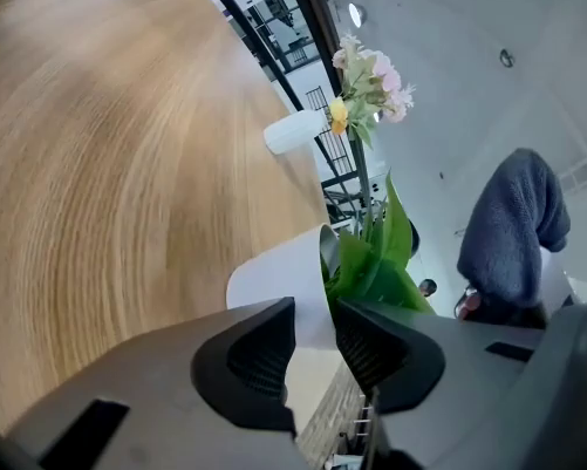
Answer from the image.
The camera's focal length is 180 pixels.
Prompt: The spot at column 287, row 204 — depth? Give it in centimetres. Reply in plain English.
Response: Roughly 35.2 cm.

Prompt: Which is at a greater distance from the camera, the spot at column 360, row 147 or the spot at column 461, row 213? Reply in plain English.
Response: Probably the spot at column 461, row 213.

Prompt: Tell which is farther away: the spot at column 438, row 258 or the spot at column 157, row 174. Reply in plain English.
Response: My answer is the spot at column 438, row 258.

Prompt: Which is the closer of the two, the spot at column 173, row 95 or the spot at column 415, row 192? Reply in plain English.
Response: Should be the spot at column 173, row 95.

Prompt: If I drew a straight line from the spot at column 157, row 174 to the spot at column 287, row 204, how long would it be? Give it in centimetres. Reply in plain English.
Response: Roughly 25.3 cm in a straight line.

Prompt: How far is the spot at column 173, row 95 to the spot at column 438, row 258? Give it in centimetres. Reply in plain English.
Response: Around 599.6 cm, point to point.

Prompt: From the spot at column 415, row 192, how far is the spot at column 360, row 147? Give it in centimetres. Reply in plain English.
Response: About 503.0 cm, straight-line.

